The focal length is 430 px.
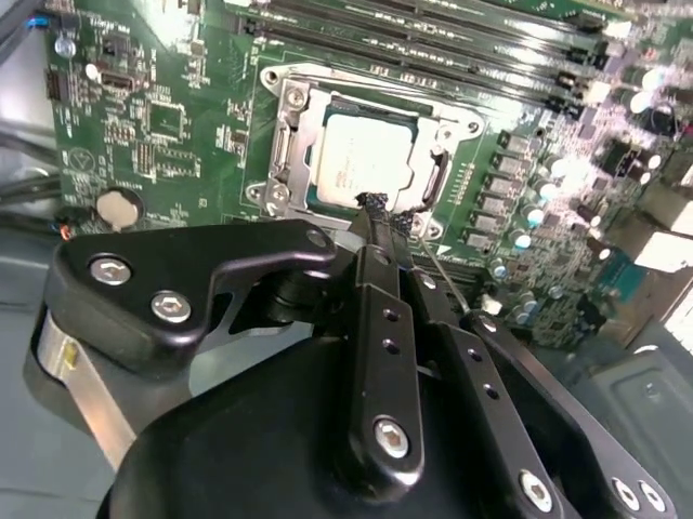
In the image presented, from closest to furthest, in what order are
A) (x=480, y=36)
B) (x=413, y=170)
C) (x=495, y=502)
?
(x=495, y=502)
(x=480, y=36)
(x=413, y=170)

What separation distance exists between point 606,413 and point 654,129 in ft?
0.43

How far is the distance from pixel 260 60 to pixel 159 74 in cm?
4.5

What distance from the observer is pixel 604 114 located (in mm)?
195

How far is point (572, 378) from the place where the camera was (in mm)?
232

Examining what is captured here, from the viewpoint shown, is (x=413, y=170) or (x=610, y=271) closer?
(x=413, y=170)

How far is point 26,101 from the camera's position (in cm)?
20.6

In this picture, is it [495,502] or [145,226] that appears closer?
[495,502]

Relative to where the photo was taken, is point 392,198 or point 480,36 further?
point 392,198

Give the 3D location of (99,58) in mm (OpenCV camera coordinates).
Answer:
(-105, -85, 181)

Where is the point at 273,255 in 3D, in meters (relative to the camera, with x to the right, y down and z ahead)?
(-0.016, 0.000, 0.098)

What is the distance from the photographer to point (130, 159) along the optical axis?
20.7cm

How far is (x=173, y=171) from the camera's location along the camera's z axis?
0.688 ft

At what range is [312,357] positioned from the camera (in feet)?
0.27

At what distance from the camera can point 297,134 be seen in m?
0.19

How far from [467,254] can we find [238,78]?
0.473 ft

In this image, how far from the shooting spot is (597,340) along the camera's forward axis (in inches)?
9.73

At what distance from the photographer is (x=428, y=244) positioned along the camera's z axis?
0.755ft

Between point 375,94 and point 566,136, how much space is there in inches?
3.66

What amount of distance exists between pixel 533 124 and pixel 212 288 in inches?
6.90

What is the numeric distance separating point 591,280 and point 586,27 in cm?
13.5

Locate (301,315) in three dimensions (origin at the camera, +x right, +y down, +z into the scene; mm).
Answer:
(-11, 15, 110)

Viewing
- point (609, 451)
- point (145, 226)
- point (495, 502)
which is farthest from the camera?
point (145, 226)
